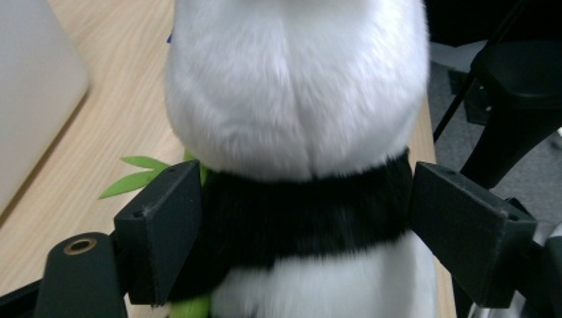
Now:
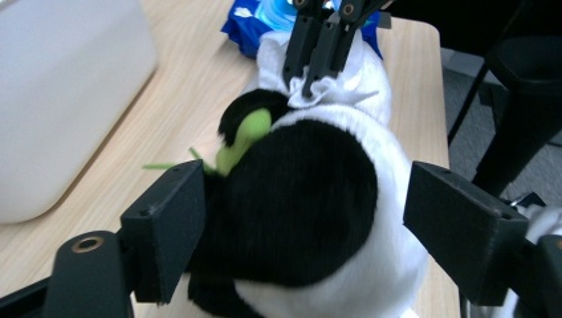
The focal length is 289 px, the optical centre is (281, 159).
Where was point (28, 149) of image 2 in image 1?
out of view
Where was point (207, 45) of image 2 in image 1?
[154, 57]
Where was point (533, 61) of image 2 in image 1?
[522, 70]
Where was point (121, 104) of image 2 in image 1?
[38, 145]
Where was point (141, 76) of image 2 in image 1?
[66, 104]
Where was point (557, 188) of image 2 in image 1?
[524, 174]
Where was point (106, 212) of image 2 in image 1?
hidden
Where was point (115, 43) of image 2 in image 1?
[18, 69]
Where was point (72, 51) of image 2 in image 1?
out of view
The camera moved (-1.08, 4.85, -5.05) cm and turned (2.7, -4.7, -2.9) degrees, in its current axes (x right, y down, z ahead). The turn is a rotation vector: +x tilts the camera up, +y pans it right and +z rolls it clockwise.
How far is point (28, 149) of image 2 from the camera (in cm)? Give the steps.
Same point in image 1: out of view, so can't triangulate
Depth ~ 20.9 cm
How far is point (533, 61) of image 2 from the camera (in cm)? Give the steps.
Same point in image 1: (522, 70)
Lens distortion: small
With the camera's turn undone = (522, 70) rotated by (-2.7, 4.7, 2.9) degrees = (566, 92)
Disparity in x = 566 - 533 = 33 px
Pixels from centre = 566 - 281 = 285 px
Depth = (focal length * move right - pixels from centre * move ahead) / disparity = (289 * (-1.08) - 285 * (-5.05)) / 33 = (-312.12 - (-1439.25)) / 33 = 1127.13 / 33 = 34.2 cm
